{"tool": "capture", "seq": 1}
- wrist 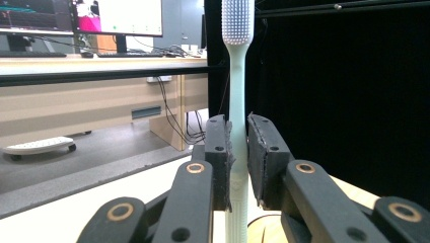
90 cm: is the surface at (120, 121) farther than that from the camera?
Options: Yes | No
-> Yes
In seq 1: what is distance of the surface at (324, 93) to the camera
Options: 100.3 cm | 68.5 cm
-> 100.3 cm
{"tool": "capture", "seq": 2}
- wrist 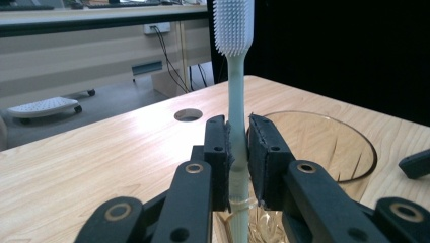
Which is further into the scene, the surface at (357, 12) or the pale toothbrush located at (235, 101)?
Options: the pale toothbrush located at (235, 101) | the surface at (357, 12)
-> the surface at (357, 12)
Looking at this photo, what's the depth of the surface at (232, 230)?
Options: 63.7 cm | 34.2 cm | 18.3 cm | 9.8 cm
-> 9.8 cm
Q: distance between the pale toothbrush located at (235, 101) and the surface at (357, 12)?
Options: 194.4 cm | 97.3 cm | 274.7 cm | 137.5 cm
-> 97.3 cm
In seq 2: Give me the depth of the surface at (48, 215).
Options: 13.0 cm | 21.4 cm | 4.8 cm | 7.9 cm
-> 21.4 cm
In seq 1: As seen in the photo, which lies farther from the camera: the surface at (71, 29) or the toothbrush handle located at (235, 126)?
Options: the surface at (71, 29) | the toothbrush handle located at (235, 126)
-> the surface at (71, 29)
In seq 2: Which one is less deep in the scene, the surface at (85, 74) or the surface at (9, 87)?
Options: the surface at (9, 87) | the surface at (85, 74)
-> the surface at (9, 87)
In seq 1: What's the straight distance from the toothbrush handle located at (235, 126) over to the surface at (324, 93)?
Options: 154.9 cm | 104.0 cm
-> 104.0 cm
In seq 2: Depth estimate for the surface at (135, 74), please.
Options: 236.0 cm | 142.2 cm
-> 142.2 cm
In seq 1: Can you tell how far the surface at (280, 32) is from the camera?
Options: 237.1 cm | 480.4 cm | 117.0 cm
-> 117.0 cm
